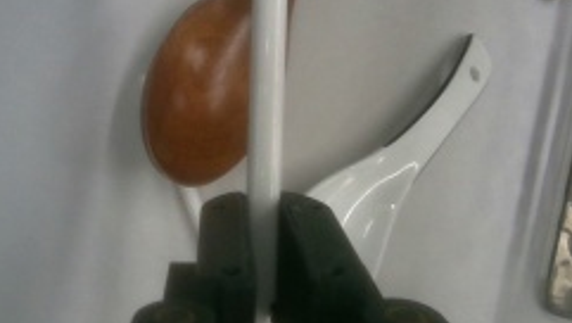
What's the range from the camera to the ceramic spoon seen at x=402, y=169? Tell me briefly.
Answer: Depth: 189 mm.
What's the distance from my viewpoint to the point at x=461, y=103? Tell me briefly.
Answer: About 202 mm from the camera.
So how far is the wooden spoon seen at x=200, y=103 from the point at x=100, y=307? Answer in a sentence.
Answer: It comes to 70 mm.
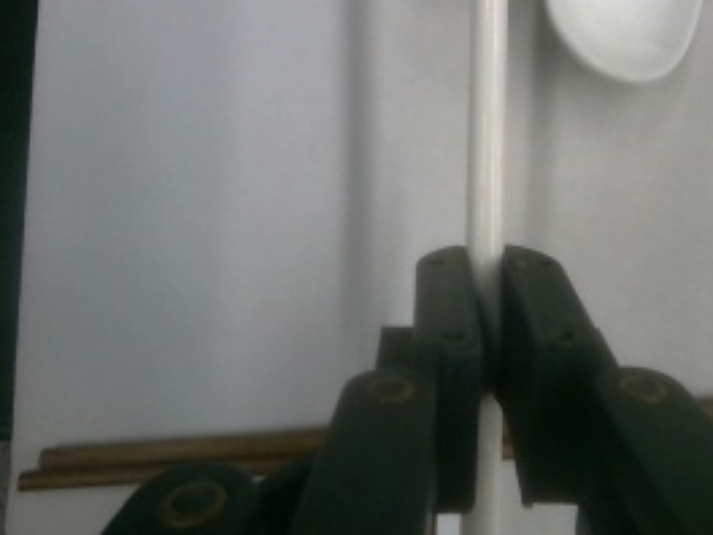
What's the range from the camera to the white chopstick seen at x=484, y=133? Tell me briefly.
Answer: Depth: 85 mm.
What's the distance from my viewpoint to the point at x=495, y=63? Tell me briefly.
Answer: About 84 mm from the camera.
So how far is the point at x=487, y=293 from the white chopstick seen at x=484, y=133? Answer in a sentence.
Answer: It comes to 24 mm.
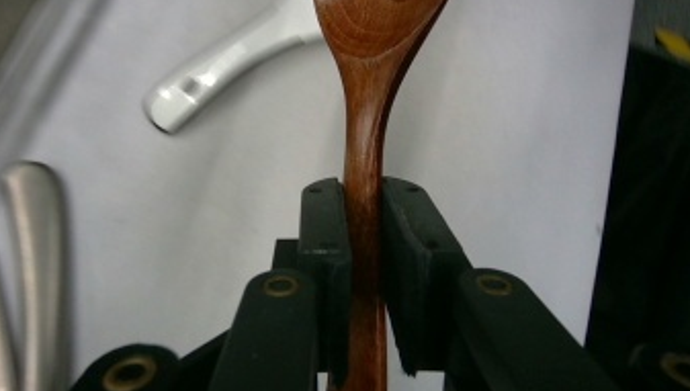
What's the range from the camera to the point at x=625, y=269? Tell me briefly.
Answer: Depth: 254 mm.
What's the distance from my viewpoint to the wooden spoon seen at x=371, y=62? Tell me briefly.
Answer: About 89 mm from the camera.
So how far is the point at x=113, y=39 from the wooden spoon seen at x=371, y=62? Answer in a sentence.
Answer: It comes to 141 mm.
